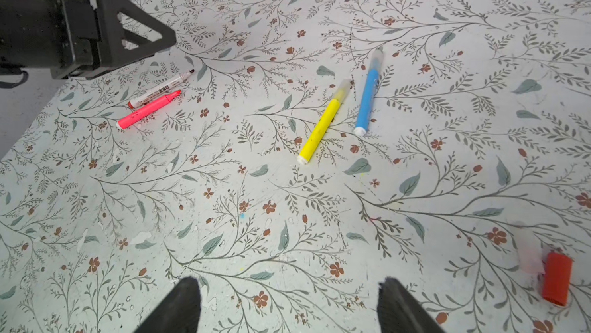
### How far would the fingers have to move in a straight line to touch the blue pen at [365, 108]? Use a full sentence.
The gap from the gripper tips to the blue pen at [365, 108] is around 29.6 centimetres.

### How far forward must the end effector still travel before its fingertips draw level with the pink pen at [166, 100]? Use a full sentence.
Along the tool axis, the pink pen at [166, 100] sits beyond the tool tip by 38.8 centimetres.

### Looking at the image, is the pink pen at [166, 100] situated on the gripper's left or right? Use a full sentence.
To reach the pink pen at [166, 100], the hand has to go left.

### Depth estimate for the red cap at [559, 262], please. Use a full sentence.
Along the camera's viewing axis, the red cap at [559, 262] is 23.4 centimetres out.

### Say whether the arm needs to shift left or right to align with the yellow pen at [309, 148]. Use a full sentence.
Relative to the end effector, the yellow pen at [309, 148] falls on the right.

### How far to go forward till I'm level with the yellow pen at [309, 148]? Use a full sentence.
Measured along the approach axis, the fingertips are short of the yellow pen at [309, 148] by 24.7 centimetres.

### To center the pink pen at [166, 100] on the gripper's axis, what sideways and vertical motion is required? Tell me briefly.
Go 21.1 centimetres to the left and 6.3 centimetres down.

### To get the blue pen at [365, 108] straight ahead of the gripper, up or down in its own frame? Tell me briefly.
The gripper should go down.

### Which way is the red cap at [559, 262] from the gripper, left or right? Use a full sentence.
From the hand's current position, the red cap at [559, 262] is to the right.

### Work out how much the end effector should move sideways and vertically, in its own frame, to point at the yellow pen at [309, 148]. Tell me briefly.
It's 3.0 centimetres to the right and 7.9 centimetres down.

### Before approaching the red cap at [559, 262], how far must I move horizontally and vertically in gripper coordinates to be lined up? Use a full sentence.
It's 23.9 centimetres to the right and 10.8 centimetres down in the gripper's frame.

